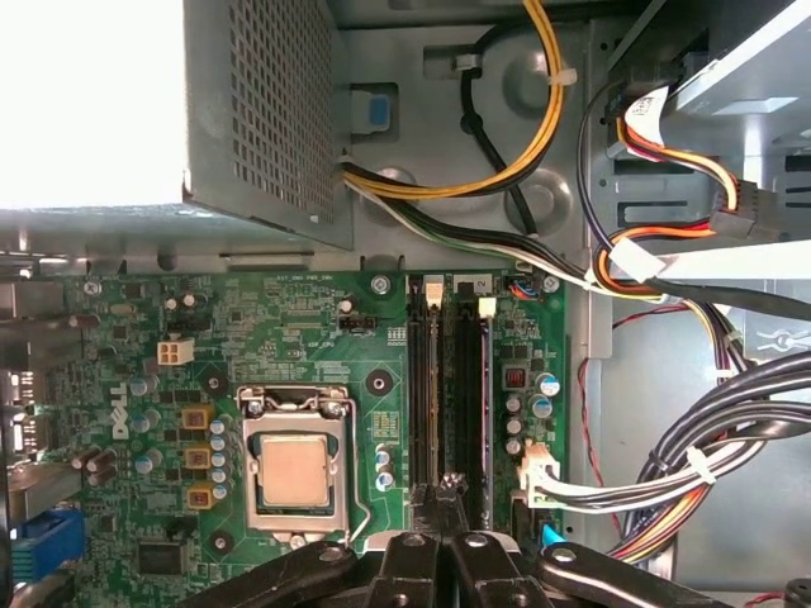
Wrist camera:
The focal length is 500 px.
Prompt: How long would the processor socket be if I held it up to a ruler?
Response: Along its longest axis, the processor socket measures 2.6in.

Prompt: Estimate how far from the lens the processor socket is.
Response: The camera's distance to the processor socket comes out to 8.7in.

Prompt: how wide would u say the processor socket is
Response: A grasp on the processor socket requires a jaw opening of about 1.8in.

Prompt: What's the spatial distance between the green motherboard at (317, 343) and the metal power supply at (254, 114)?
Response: Going straight from the green motherboard to the metal power supply covers 5.1in.

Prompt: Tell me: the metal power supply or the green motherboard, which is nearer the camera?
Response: Of the metal power supply and the green motherboard, nearest the camera position is the metal power supply.

